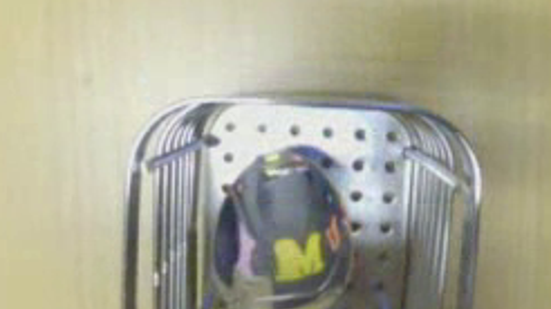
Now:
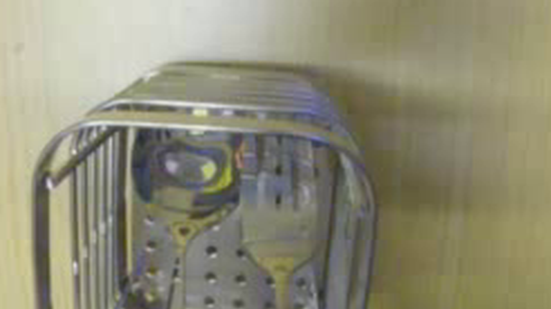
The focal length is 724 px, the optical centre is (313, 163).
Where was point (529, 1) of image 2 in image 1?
out of view
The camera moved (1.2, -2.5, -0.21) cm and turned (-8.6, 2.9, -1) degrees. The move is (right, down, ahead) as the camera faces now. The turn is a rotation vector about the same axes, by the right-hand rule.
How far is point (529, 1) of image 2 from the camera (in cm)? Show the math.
In image 1: out of view, so can't triangulate
Depth by eye ≈ 24.0 cm
